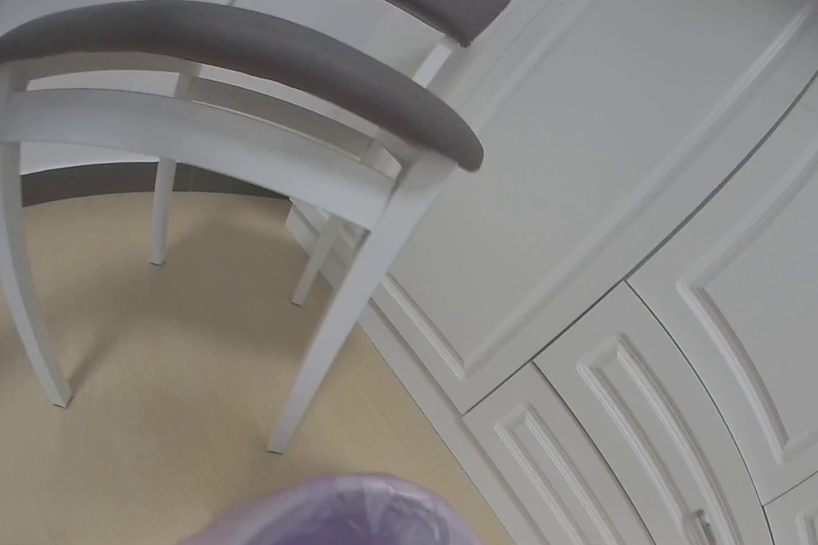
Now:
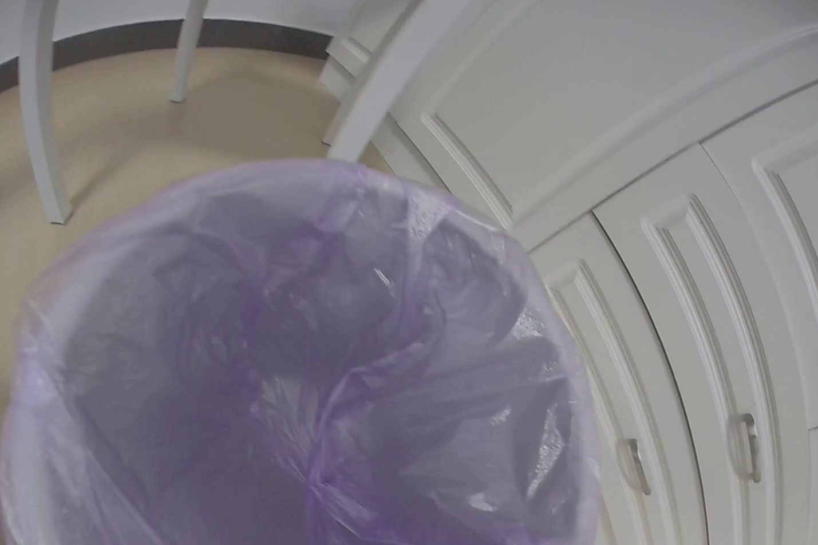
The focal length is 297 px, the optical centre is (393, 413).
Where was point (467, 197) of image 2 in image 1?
[424, 351]
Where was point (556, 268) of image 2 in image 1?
[507, 411]
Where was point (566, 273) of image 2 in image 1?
[517, 415]
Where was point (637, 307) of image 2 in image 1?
[583, 438]
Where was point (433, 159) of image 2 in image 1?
[391, 315]
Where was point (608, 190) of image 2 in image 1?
[545, 340]
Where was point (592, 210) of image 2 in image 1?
[532, 360]
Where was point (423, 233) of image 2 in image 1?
[376, 508]
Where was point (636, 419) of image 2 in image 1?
[599, 530]
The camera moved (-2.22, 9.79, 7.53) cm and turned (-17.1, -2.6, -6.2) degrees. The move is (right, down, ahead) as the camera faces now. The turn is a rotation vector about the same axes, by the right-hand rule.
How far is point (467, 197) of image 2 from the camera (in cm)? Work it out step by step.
Same point in image 1: (424, 351)
Lens distortion: too large to triangulate
Depth by eye ≈ 44.4 cm
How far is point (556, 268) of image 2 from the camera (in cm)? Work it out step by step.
Same point in image 1: (507, 411)
Lens distortion: too large to triangulate
Depth by eye ≈ 39.9 cm
